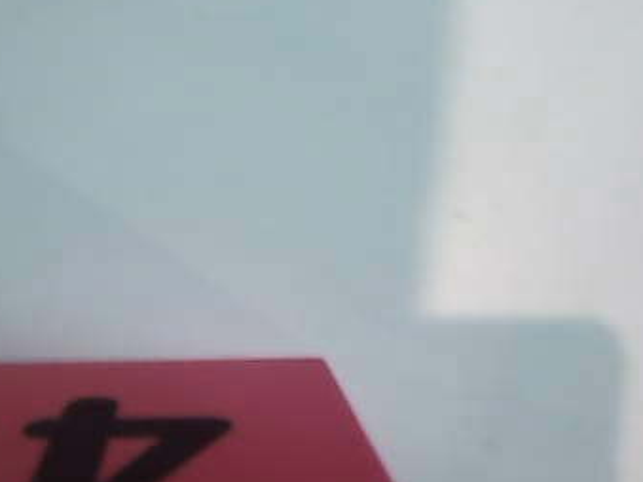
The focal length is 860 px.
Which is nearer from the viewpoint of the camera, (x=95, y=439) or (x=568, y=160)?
(x=95, y=439)

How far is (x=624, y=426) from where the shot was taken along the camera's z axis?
0.129 m

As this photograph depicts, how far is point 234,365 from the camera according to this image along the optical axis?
0.117 meters

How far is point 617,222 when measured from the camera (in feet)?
0.406

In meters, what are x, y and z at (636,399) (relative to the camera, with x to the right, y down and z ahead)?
(0.045, 0.023, 0.129)

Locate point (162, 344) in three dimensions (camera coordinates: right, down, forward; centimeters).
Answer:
(-2.2, 1.4, 11.7)

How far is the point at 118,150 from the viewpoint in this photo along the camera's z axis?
0.368 feet

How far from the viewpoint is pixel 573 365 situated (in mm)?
126

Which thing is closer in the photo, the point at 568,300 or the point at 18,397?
the point at 18,397

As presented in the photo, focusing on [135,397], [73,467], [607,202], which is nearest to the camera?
[73,467]

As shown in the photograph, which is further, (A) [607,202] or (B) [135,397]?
(A) [607,202]

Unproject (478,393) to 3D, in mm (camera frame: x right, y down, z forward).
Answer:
(22, 22, 125)

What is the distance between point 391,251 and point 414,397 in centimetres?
2.2

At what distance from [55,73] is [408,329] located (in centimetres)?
5.8

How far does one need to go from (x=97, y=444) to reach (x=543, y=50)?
0.248 feet

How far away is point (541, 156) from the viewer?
0.121 meters

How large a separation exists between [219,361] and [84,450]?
3.4cm

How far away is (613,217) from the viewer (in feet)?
0.405

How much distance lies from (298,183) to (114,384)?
3.6 cm

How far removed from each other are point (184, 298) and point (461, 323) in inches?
1.53

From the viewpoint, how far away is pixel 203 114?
0.113m

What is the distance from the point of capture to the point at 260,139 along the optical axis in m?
0.115

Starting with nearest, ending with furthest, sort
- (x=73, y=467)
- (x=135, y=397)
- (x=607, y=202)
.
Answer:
(x=73, y=467), (x=135, y=397), (x=607, y=202)
